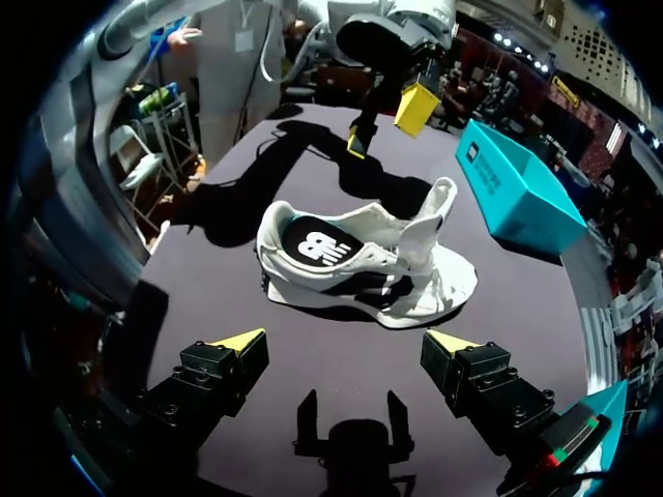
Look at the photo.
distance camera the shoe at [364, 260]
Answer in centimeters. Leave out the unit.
19.8
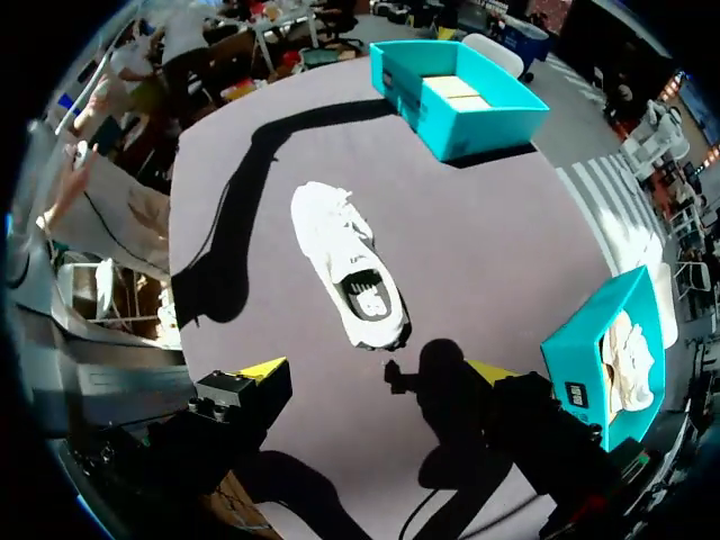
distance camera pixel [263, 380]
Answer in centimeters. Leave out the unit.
8.4
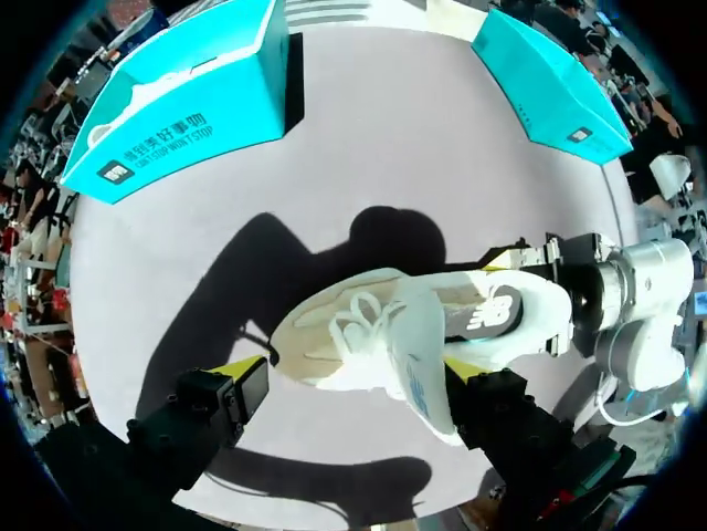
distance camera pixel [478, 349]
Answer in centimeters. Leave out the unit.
20.5
